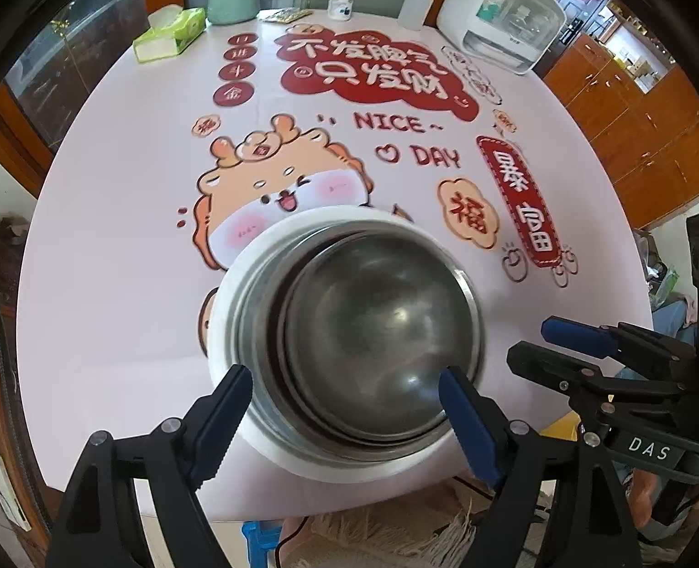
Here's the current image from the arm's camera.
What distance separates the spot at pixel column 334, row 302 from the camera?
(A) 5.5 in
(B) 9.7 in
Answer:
A
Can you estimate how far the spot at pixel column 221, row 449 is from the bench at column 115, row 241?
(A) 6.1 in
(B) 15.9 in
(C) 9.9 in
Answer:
C
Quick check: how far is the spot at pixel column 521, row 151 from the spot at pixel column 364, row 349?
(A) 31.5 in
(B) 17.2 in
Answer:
B
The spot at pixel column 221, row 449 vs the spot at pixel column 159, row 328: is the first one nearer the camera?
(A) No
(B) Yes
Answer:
B
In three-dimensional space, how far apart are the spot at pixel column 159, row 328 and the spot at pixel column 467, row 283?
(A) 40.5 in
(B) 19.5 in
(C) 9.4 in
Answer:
C
